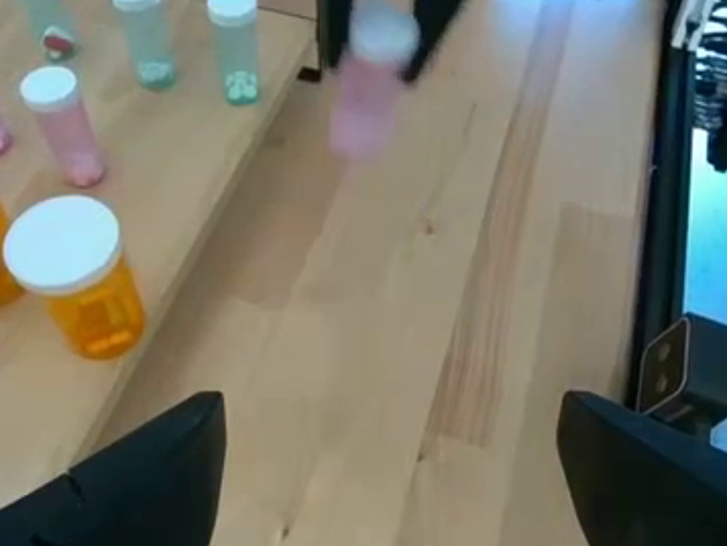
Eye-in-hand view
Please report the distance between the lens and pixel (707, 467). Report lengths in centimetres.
7.7 centimetres.
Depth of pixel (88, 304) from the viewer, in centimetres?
26.8 centimetres.
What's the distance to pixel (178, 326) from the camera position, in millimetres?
360 millimetres.
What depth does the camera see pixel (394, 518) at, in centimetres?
30.9 centimetres.
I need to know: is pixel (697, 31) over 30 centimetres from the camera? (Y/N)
Y.
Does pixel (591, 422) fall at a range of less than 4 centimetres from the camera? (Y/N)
N.
